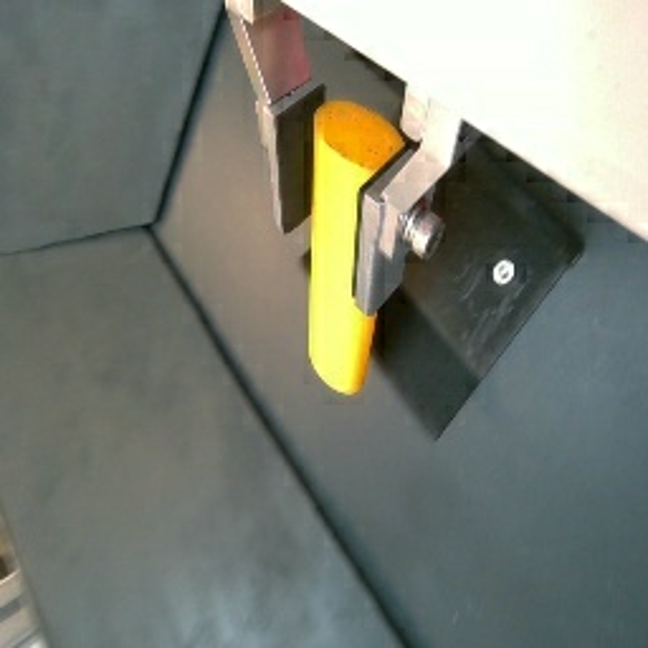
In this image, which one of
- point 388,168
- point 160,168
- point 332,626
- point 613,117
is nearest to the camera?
point 613,117

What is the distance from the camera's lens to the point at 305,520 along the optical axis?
31.1 centimetres

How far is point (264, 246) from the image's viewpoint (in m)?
0.325

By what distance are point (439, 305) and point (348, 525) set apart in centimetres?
15.3

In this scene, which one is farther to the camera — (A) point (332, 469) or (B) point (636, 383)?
(A) point (332, 469)

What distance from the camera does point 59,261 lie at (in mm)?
399

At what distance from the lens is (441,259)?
0.782ft

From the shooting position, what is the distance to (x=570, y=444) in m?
0.217

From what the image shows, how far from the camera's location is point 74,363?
361 mm

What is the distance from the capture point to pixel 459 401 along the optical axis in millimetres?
229

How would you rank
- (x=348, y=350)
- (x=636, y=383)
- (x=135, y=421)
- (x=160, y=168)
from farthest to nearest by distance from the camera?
(x=160, y=168), (x=135, y=421), (x=636, y=383), (x=348, y=350)

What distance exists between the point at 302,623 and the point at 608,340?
243 millimetres

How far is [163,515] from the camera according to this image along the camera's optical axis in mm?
316

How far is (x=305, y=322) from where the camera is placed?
0.311 metres

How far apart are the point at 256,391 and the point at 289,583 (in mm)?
120

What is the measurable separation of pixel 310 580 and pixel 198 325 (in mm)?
193

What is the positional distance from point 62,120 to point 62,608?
30.5cm

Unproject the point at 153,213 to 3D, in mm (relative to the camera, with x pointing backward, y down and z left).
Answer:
(-392, -82, 163)

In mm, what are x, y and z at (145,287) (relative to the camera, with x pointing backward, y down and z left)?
(-384, -27, 167)

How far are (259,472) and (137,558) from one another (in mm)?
106

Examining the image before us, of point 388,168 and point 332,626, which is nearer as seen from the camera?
point 388,168

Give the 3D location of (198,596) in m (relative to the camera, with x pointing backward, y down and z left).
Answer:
(-0.297, 0.155, 0.089)

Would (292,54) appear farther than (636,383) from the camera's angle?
No
